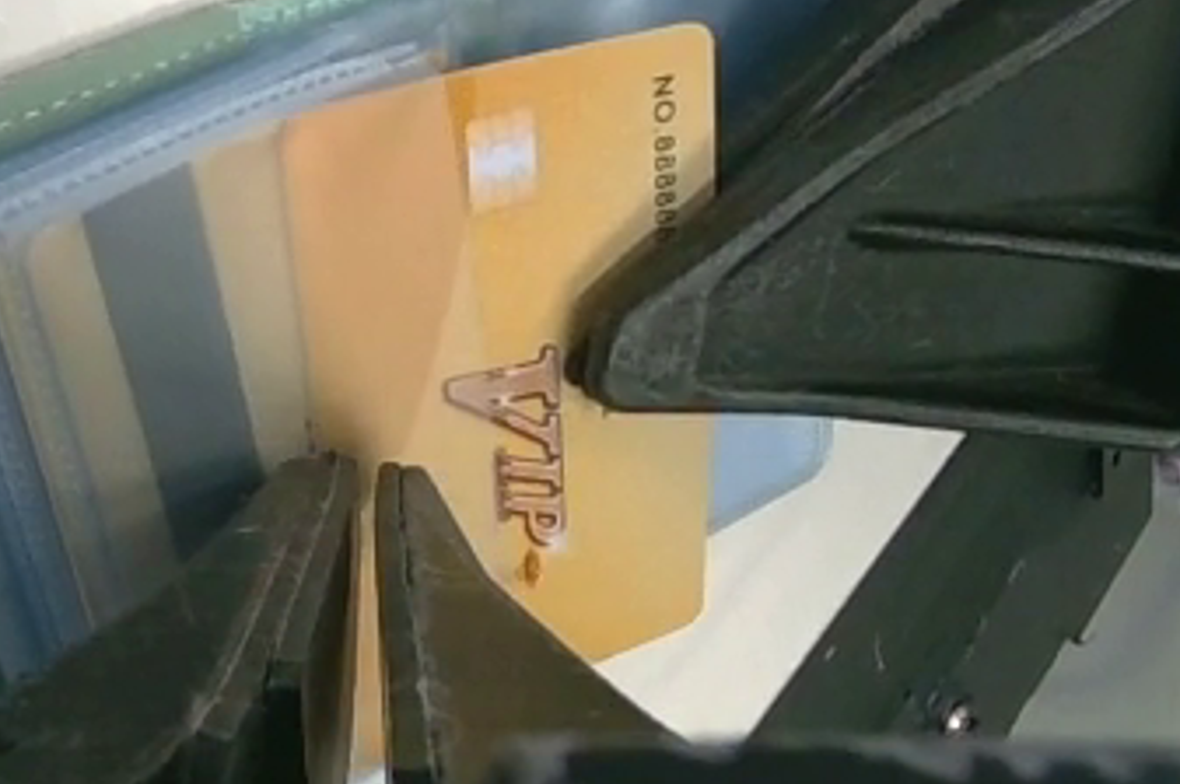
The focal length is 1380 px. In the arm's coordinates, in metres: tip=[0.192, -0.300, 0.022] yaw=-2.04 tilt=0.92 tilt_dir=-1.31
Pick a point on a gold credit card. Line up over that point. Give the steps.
Gold credit card: pixel (467, 201)
Going straight down, the gripper lands at: (273, 437)
Offset right in the image ≈ 0.018 m
Offset up in the image ≈ 0.027 m
Image right, in the arm's axes = (cos(yaw), sin(yaw)) = (cos(-2.04), sin(-2.04)) = (-0.452, -0.892)
Image up, in the arm's axes = (-sin(yaw), cos(yaw)) = (0.892, -0.452)
Move = offset right × image right + offset up × image up = 0.018 × (-0.452, -0.892) + 0.027 × (0.892, -0.452) = (0.016, -0.028) m
Target = tip + move = (0.192, -0.300) + (0.016, -0.028) = (0.208, -0.328) m
Length of the move = √(0.016² + (-0.028)²) = 0.032 m
Lined up to begin with (within 0.02 m)? 0.032 ≥ 0.02, so no
